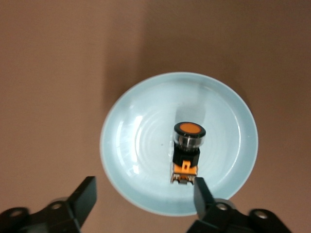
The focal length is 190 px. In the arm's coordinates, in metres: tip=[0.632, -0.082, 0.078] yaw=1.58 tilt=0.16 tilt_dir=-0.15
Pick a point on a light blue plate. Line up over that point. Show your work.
Light blue plate: pixel (146, 145)
Going straight down, the gripper lands at: (150, 152)
Gap right in the picture ≈ -0.005 m
Gap up in the picture ≈ 0.010 m
Picture right, in the arm's axes = (cos(yaw), sin(yaw)) = (cos(1.58), sin(1.58)) = (-0.009, 1.000)
Picture up, in the arm's axes = (-sin(yaw), cos(yaw)) = (-1.000, -0.009)
Move = gap right * picture right + gap up * picture up = -0.005 * (-0.009, 1.000) + 0.010 * (-1.000, -0.009) = (-0.010, -0.005) m
New position = tip + move = (0.632, -0.082) + (-0.010, -0.005) = (0.622, -0.087) m
Length of the move = sqrt((-0.010)^2 + (-0.005)^2) = 0.011 m
Lined up already (within 0.02 m)? 0.011 < 0.02, so yes
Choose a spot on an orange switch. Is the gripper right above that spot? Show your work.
Orange switch: pixel (187, 151)
Going straight down, the gripper lands at: (150, 152)
Gap right in the picture ≈ 0.041 m
Gap up in the picture ≈ 0.018 m
Picture right, in the arm's axes = (cos(yaw), sin(yaw)) = (cos(1.58), sin(1.58)) = (-0.009, 1.000)
Picture up, in the arm's axes = (-sin(yaw), cos(yaw)) = (-1.000, -0.009)
Move = gap right * picture right + gap up * picture up = 0.041 * (-0.009, 1.000) + 0.018 * (-1.000, -0.009) = (-0.018, 0.041) m
New position = tip + move = (0.632, -0.082) + (-0.018, 0.041) = (0.614, -0.041) m
Length of the move = sqrt((-0.018)^2 + 0.041^2) = 0.045 m
Lined up (within 0.02 m)? 0.045 >= 0.02, so no
